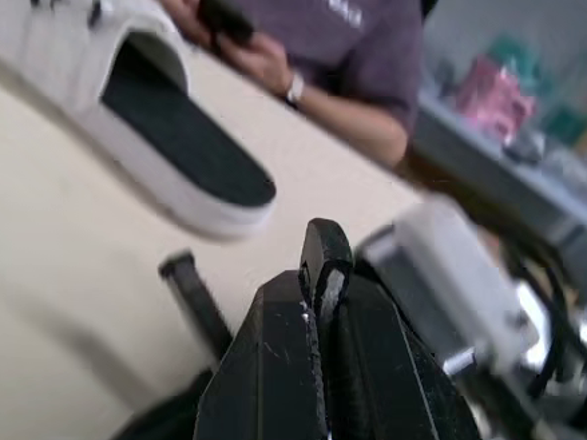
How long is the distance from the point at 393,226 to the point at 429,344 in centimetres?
3.5

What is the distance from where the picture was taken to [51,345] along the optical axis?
200 millimetres

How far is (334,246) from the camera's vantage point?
0.088m

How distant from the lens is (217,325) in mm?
191

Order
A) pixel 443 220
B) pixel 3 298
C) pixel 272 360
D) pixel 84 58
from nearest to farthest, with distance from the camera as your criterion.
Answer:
pixel 272 360 < pixel 443 220 < pixel 3 298 < pixel 84 58

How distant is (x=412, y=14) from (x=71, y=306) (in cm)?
89.2

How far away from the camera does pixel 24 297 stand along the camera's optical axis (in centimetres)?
21.0

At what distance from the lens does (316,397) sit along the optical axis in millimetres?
61

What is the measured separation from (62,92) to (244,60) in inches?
19.19

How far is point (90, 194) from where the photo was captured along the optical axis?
28.5 centimetres

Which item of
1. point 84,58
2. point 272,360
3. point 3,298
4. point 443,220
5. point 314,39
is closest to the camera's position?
point 272,360

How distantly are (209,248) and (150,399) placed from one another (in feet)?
0.386

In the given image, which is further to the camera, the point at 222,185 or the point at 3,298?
the point at 222,185

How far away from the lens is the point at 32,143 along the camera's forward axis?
288 millimetres

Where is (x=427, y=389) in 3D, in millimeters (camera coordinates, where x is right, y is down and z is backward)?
(17, 21, -65)

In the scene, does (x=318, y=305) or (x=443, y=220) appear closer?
(x=318, y=305)

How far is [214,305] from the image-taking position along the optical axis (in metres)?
0.195

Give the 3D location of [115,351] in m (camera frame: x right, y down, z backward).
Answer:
(-0.075, 0.055, -0.216)

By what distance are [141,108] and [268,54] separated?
1.640ft

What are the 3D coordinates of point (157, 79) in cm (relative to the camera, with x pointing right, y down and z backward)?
(-9.7, -9.9, -37.3)

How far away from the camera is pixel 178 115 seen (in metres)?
0.351

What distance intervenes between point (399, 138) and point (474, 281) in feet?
2.675

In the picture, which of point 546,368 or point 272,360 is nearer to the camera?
point 272,360
